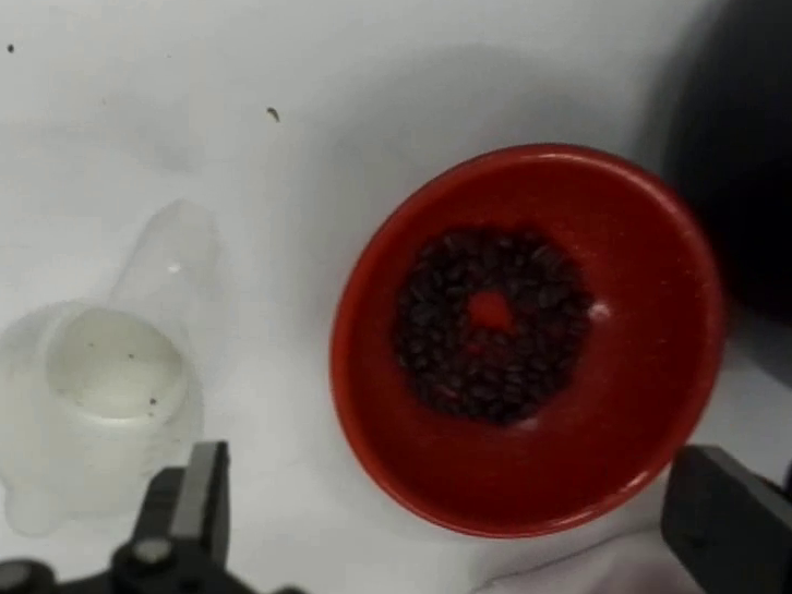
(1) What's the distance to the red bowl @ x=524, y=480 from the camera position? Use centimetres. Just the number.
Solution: 36.1
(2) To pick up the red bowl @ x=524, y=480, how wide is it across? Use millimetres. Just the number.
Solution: 157
